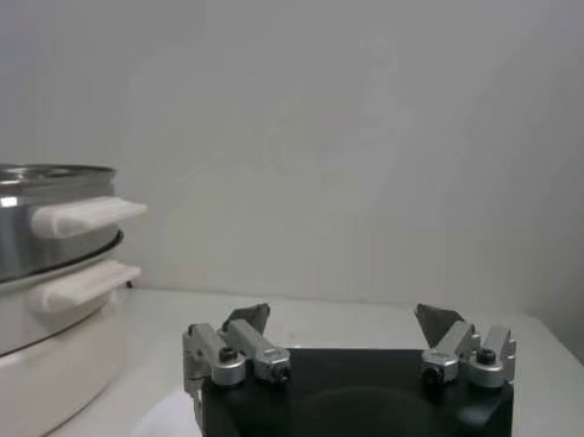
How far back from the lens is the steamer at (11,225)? I'd estimate 30.1 cm.
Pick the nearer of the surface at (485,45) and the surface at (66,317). The surface at (66,317) is closer to the camera.
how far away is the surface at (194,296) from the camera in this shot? About 65.7 cm.
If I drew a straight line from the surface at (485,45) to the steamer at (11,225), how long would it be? Around 56.8 cm, point to point.
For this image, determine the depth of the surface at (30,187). The depth is 30.9 cm.
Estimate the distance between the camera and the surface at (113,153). 66.9 cm from the camera.
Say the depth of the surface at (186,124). About 63.6 cm from the camera.
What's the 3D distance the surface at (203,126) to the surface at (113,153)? 16.5 cm
